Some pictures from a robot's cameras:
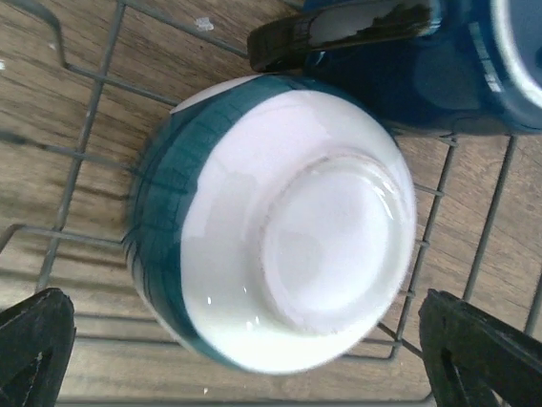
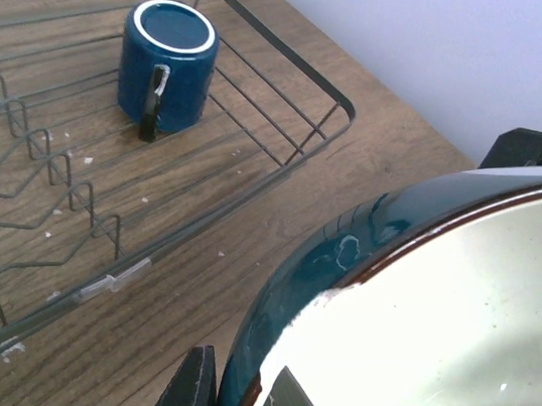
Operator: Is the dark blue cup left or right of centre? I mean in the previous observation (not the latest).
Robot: right
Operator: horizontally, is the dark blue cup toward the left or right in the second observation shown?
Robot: left
